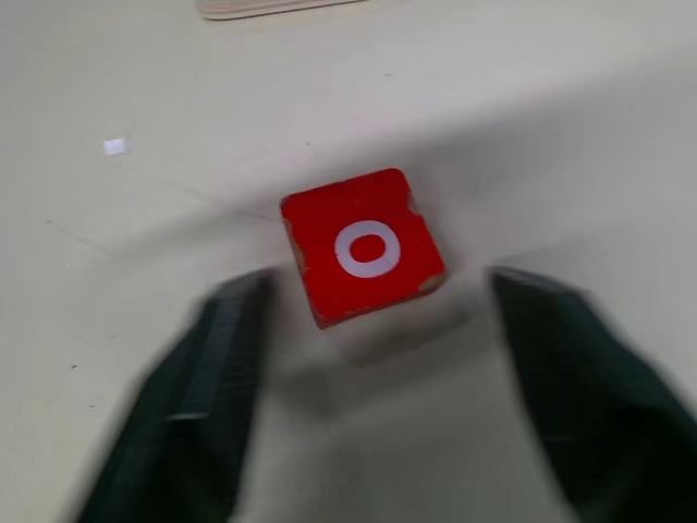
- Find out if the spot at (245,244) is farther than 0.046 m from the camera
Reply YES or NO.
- YES.
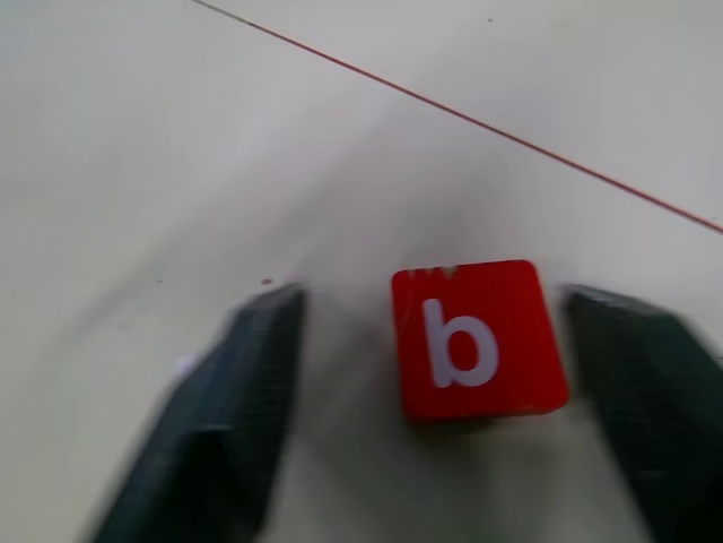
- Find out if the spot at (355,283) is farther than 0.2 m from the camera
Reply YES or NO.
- NO.
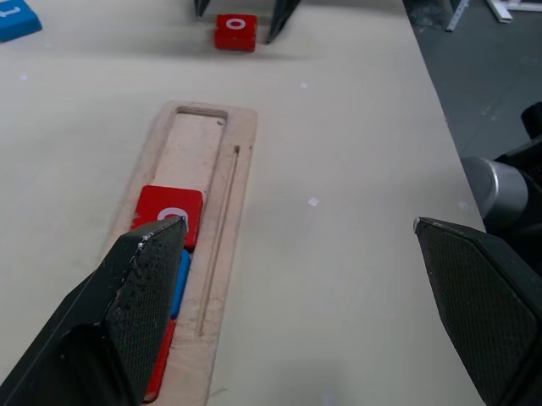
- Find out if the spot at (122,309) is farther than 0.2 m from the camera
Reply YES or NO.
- NO.
